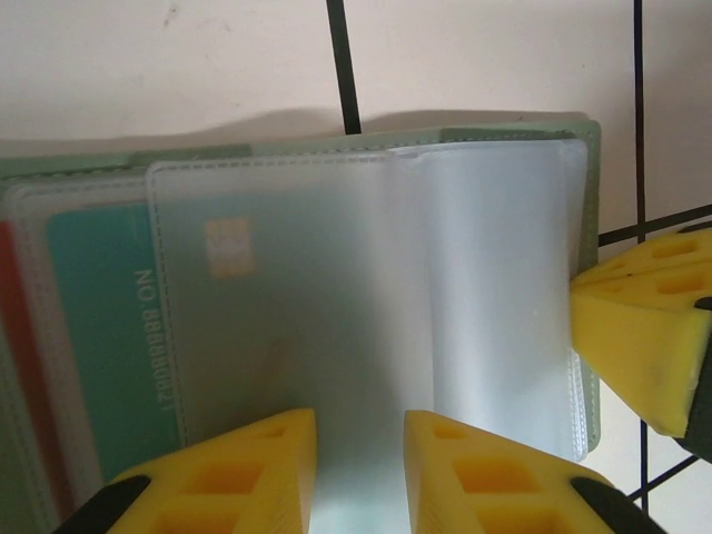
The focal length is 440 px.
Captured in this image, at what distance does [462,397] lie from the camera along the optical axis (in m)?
0.109

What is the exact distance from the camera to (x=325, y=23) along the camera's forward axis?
9.2 cm

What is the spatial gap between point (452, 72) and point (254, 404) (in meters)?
0.089

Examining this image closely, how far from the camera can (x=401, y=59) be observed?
0.100 meters

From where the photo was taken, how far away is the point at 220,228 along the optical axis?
8.0cm

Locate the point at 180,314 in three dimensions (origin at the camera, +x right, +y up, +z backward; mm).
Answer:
(-32, -8, -80)

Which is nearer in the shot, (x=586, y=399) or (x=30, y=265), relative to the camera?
(x=30, y=265)

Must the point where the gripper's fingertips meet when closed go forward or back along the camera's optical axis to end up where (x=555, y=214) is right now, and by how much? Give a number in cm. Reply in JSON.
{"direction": "forward", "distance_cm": 2.2}

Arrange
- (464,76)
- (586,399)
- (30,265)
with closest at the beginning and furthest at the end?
(30,265) < (464,76) < (586,399)

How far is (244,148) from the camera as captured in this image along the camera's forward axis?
8.8 centimetres

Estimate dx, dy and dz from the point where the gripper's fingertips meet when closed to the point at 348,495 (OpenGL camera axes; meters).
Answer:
(-0.003, -0.017, -0.006)

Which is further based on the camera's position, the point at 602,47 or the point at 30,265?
the point at 602,47

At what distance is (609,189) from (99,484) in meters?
0.151

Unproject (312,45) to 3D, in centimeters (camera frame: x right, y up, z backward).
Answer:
(-0.9, 4.7, -9.2)

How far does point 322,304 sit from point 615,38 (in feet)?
0.389

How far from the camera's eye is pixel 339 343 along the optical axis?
9.3 cm

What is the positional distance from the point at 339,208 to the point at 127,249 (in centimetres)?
4.0

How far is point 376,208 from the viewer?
92 millimetres

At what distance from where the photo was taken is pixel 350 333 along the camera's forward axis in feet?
0.307

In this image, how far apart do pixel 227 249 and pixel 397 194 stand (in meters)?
0.037

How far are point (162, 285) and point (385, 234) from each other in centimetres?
4.5

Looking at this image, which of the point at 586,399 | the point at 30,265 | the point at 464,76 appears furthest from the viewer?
the point at 586,399

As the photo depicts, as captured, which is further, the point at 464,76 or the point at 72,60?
the point at 464,76

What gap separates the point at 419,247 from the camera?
0.098 meters

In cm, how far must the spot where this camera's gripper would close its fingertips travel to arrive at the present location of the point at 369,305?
2.7

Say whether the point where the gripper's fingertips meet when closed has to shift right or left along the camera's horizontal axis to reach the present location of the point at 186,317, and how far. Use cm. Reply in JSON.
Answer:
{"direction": "left", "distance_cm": 3.2}

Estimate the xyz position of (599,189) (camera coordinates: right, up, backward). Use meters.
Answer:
(0.074, 0.024, -0.132)
